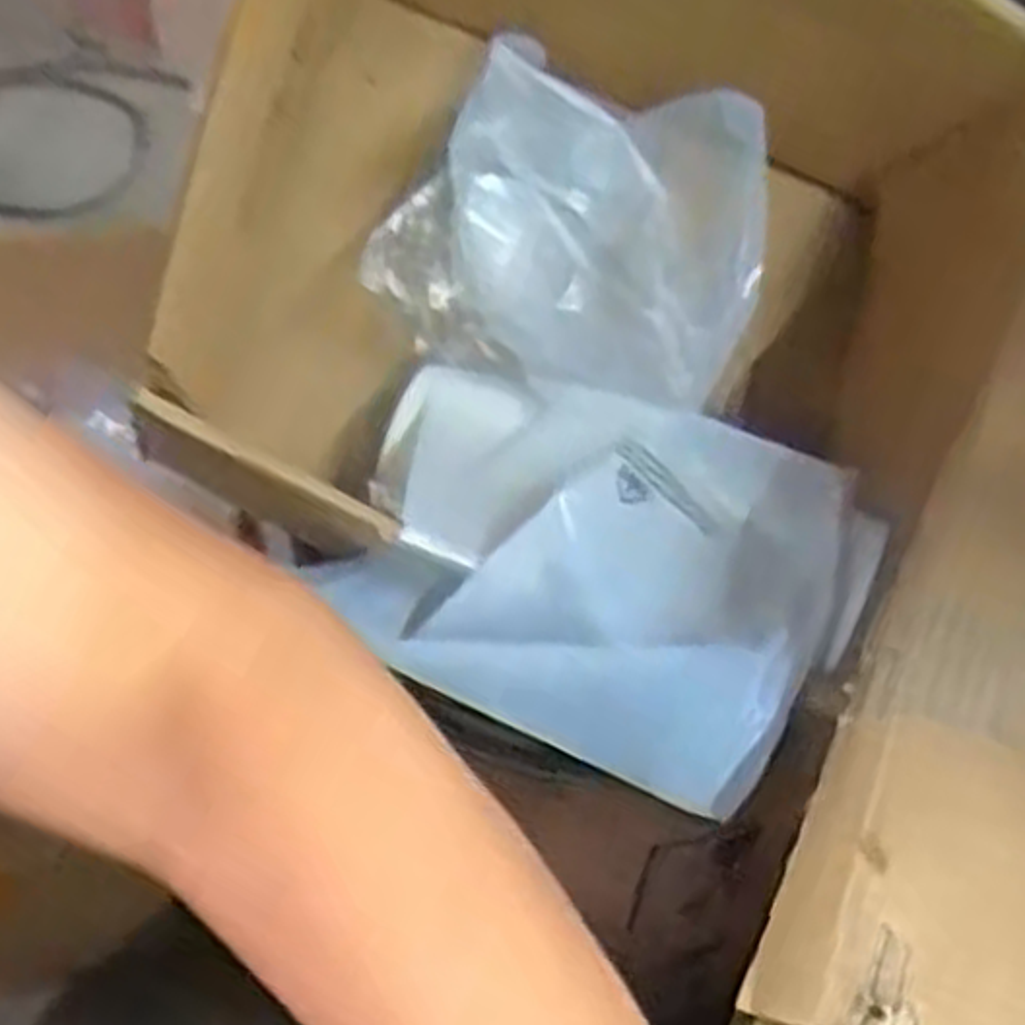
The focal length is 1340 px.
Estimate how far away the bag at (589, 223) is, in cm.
72.3
